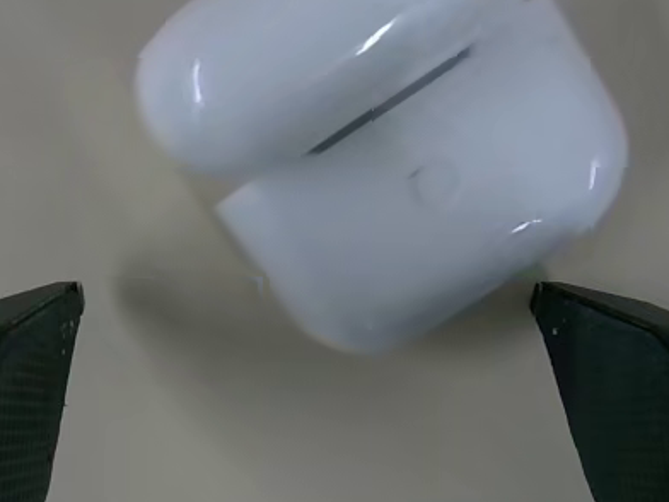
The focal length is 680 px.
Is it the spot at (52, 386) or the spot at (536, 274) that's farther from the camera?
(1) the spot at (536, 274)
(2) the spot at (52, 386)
1
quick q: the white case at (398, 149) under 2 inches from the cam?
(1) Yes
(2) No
2
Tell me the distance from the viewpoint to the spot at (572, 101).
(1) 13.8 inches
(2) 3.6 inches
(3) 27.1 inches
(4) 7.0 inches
2
